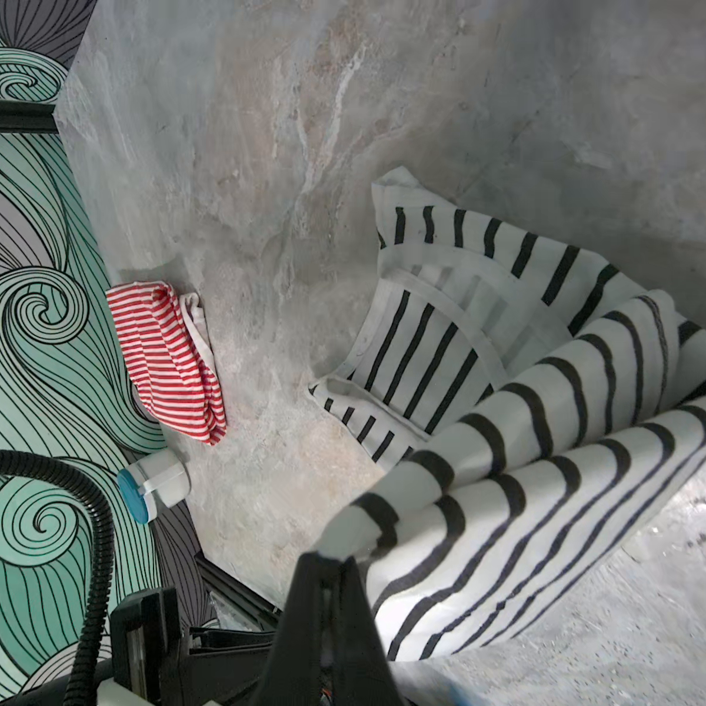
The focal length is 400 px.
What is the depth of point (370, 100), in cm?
23.3
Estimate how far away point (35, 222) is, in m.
0.607
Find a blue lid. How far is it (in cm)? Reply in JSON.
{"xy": [130, 491], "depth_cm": 59.0}
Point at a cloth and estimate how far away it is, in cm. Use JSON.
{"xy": [158, 319], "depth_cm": 43.5}
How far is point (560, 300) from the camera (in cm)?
18.6
